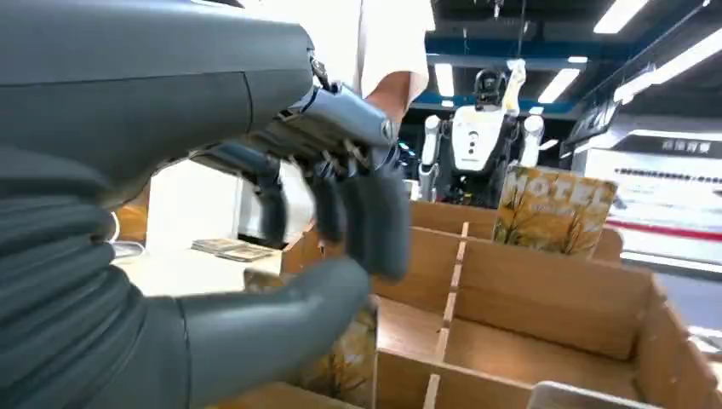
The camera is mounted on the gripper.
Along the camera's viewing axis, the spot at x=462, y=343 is 0.210m out.
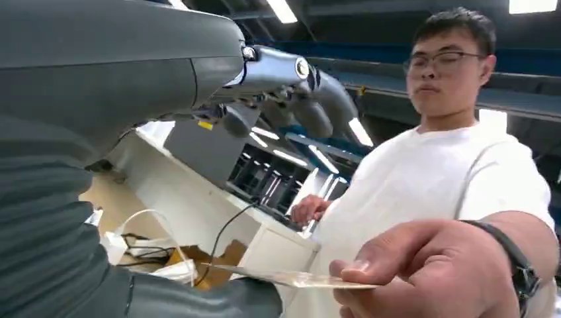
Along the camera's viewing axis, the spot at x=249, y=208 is 0.602m out.
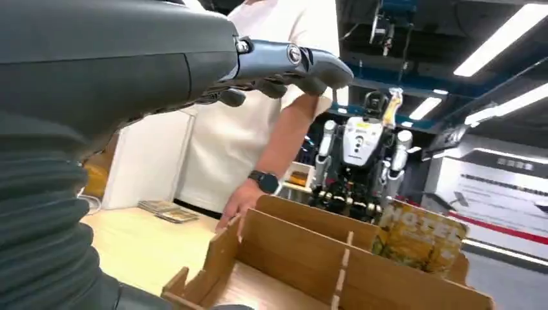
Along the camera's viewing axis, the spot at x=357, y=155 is 2.094m out.
